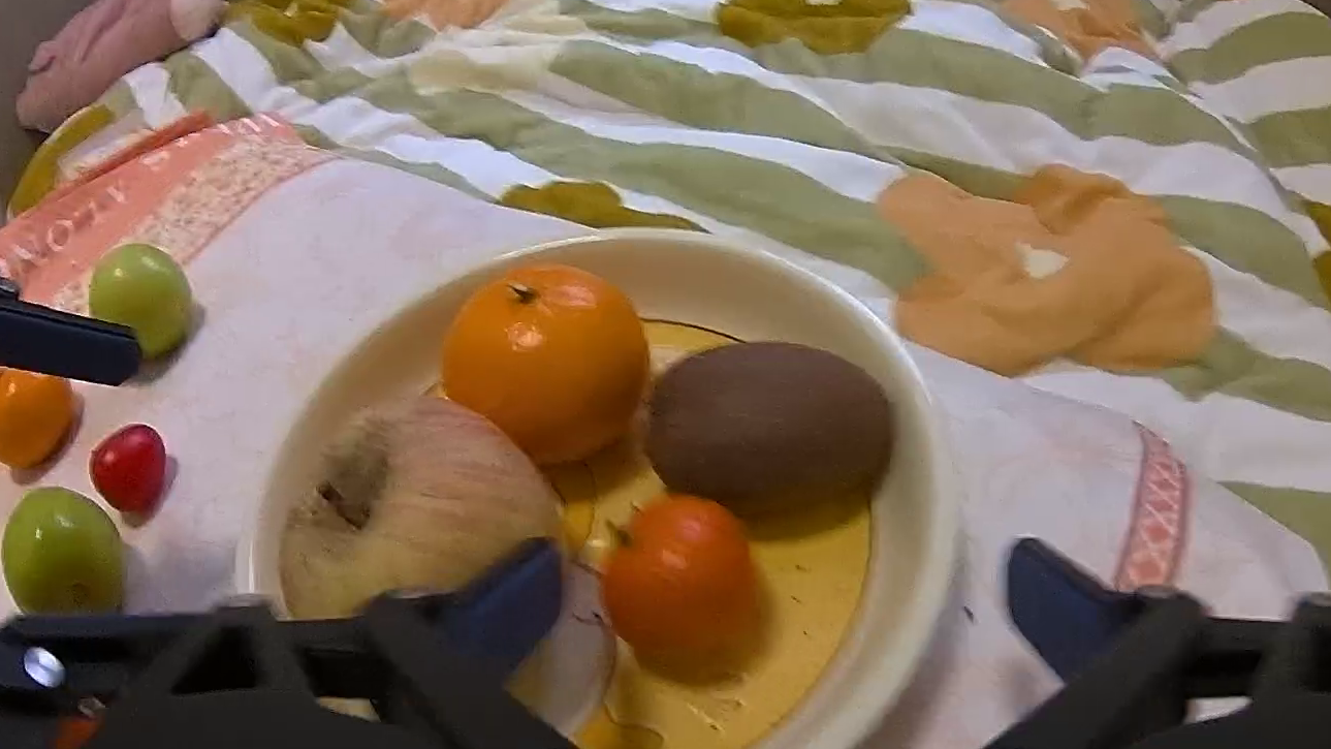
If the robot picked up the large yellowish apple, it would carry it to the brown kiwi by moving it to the right in the frame.
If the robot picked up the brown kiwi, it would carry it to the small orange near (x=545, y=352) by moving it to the left in the frame.
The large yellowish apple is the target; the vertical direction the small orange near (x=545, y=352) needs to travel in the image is down.
